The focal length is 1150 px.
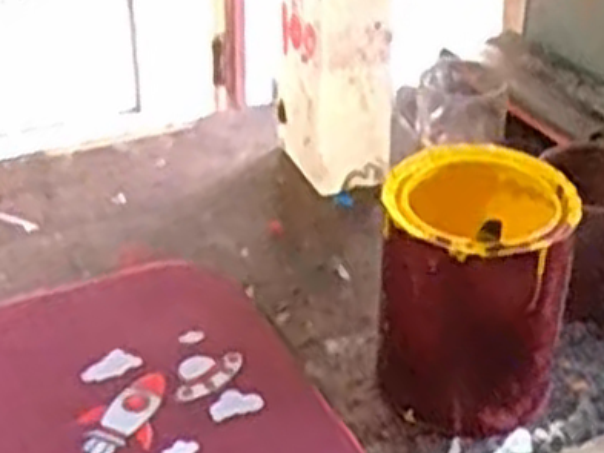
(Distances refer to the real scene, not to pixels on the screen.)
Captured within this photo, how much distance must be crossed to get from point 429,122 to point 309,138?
104 millimetres

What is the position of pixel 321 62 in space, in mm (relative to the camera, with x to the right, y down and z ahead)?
(15, -119, 830)

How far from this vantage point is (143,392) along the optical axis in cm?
66.4

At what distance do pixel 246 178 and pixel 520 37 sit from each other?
31.7 centimetres

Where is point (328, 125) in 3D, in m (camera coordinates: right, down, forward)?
(0.020, -0.076, 0.860)

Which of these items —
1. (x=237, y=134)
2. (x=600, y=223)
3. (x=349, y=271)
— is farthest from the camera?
(x=237, y=134)

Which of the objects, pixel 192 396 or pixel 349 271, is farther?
pixel 349 271

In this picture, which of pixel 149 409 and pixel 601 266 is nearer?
pixel 149 409

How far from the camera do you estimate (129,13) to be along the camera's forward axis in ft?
5.868

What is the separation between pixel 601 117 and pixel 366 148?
0.193m

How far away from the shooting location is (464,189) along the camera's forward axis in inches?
27.30

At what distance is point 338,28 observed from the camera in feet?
2.666

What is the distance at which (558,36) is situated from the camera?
3.404 feet

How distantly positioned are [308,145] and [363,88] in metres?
0.068

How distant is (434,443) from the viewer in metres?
0.671

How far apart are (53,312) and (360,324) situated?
0.195m

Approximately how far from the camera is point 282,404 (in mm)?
663

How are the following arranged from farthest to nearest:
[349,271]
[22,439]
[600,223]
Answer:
[349,271], [600,223], [22,439]

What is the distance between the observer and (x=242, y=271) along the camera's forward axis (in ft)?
2.693

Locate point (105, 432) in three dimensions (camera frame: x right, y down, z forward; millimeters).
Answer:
(-107, 112, 638)

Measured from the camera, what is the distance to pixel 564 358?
723mm

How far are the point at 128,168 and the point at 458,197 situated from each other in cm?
32.0

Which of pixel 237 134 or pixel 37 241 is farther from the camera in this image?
pixel 237 134
